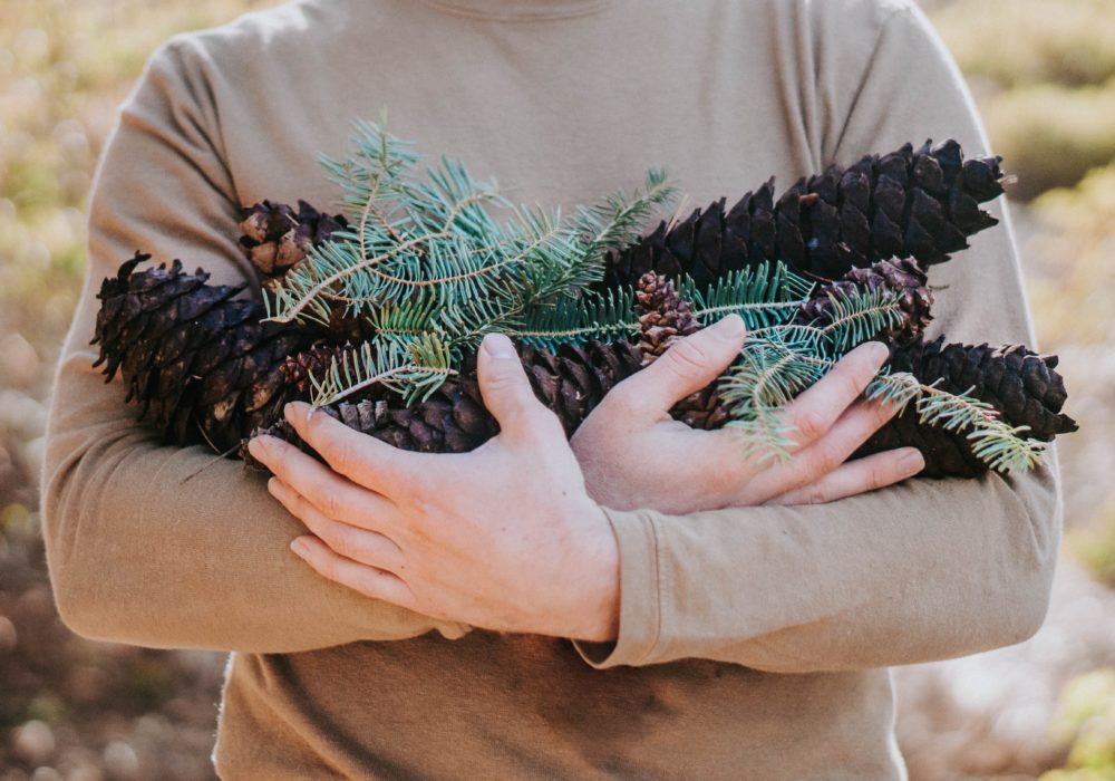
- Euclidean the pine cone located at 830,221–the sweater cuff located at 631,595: 21.2 cm
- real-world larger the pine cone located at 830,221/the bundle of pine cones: the bundle of pine cones
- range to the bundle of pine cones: 79.4 cm
